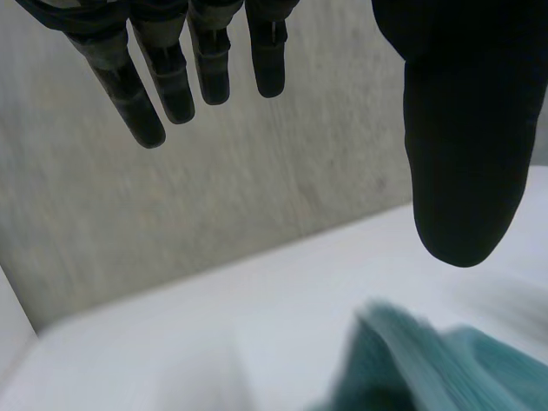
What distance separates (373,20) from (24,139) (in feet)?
2.310

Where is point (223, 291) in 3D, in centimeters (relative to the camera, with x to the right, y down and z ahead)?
(-9.3, 15.9, 63.1)

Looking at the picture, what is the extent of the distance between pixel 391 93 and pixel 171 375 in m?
0.693

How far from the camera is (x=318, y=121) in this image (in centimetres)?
72.5

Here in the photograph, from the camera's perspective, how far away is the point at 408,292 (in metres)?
0.500

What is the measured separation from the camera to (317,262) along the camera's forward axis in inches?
25.89

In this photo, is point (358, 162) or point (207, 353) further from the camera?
point (358, 162)

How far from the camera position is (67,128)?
1.966 feet

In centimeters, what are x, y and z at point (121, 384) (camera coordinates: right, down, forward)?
(-20.5, 24.0, 45.3)

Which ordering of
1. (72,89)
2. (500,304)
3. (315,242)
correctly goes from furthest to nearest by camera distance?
1. (315,242)
2. (72,89)
3. (500,304)

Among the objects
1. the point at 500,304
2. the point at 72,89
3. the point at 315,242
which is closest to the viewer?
the point at 500,304

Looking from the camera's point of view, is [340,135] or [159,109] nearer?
[159,109]

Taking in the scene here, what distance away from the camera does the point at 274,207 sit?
73.8cm

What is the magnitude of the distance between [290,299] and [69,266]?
0.428 meters

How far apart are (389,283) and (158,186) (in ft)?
1.494

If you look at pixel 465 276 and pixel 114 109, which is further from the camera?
pixel 114 109

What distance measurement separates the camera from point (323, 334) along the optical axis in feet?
1.507

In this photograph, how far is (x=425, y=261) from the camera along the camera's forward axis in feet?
1.875

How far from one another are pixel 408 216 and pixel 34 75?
2.534 feet

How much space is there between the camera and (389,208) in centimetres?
81.9

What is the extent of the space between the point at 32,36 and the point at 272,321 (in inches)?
23.71

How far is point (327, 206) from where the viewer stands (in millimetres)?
773

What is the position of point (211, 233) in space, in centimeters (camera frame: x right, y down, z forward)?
(-13.0, 5.8, 71.2)
